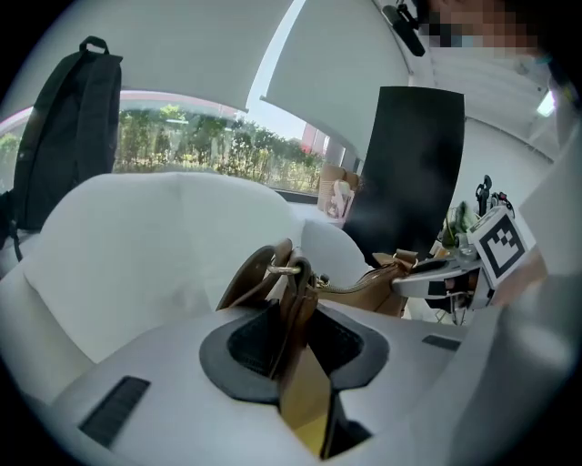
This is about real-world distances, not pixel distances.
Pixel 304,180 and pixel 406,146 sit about 23.9 inches from each other.
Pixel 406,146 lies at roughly 14.2 inches from the camera.
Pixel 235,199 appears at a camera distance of 8.0 inches.
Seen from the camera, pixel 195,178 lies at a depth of 6.7 inches.
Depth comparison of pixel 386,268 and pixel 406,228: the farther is pixel 406,228.
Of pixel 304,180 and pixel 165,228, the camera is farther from pixel 304,180.
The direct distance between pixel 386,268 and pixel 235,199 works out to 9.9 inches.
